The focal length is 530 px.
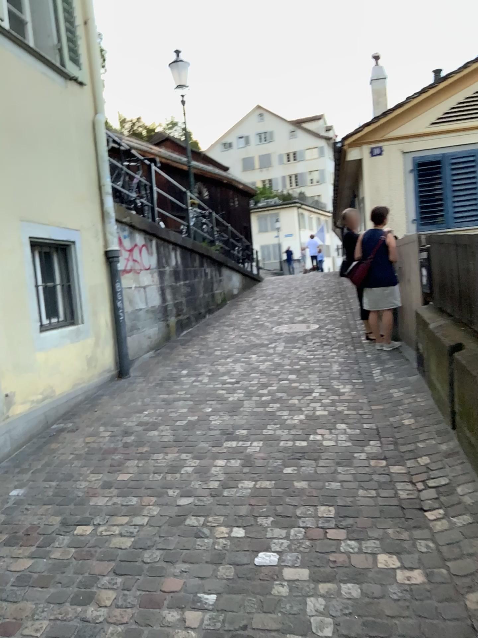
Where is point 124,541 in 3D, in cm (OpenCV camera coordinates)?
(-55, 111, 257)

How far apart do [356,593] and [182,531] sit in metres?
0.92

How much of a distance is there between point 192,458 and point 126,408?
141cm

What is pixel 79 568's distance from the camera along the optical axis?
2.37m

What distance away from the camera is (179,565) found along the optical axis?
2340 millimetres

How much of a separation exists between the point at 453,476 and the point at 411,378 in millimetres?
1979

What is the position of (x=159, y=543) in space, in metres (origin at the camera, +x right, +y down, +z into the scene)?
(-0.38, 1.11, 2.53)

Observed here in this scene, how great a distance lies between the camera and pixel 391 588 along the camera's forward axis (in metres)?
2.09

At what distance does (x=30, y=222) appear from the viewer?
14.5 ft

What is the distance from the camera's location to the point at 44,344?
4469mm

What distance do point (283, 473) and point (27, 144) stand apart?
3.42 meters

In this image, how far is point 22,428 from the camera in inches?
161

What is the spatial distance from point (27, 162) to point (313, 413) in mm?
3166

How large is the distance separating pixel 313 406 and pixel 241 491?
1538 mm

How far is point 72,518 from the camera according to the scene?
283 centimetres

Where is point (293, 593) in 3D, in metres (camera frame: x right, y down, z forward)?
(0.22, 1.12, 2.10)

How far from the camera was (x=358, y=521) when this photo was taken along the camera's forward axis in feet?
8.50

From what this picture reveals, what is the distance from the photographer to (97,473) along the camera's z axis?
3383 millimetres
